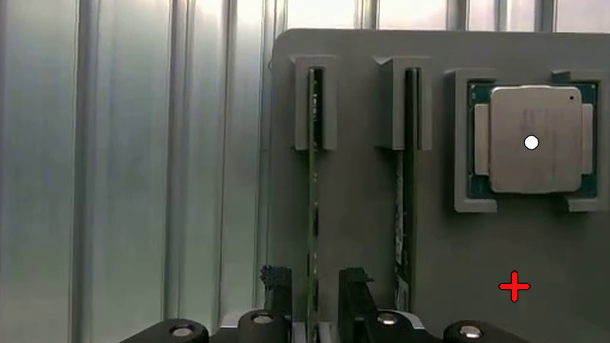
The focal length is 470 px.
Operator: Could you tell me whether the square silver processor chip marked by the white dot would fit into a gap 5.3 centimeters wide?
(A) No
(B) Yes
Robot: B
